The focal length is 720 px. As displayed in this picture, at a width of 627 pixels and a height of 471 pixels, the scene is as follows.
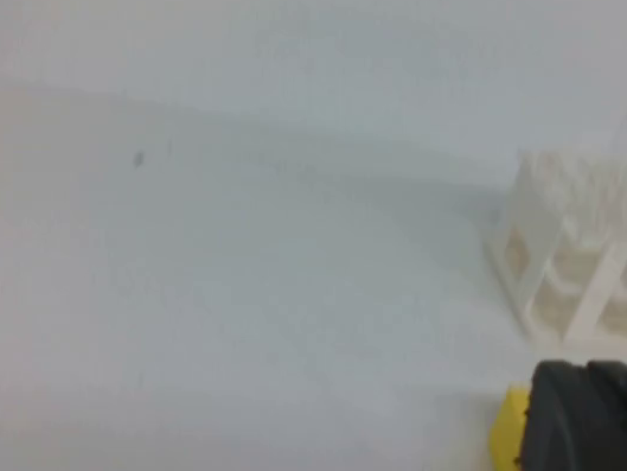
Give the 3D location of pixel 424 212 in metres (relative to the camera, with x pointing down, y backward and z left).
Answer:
(-0.016, -0.519, -0.080)

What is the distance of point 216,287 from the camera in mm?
402

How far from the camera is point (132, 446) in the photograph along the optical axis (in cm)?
29.6

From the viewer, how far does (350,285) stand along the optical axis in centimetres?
42.3

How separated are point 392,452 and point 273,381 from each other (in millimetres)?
66

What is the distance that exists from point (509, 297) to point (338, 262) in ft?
0.36

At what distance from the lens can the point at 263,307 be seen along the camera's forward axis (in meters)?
0.39

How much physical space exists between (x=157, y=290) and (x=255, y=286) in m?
0.06

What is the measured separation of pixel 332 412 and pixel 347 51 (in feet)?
1.13

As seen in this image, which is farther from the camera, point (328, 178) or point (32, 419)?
point (328, 178)

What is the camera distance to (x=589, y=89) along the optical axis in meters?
0.61

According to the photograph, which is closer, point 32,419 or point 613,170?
point 32,419

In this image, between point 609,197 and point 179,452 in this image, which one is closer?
point 179,452

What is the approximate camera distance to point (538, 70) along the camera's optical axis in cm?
59.8

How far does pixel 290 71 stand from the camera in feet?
1.95

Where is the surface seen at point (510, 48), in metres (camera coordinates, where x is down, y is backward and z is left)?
(-0.152, -0.589, -0.160)

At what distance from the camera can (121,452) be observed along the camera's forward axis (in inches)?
11.52

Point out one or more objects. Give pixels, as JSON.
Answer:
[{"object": "rack", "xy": [601, 266]}, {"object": "yellow block", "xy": [509, 431]}]
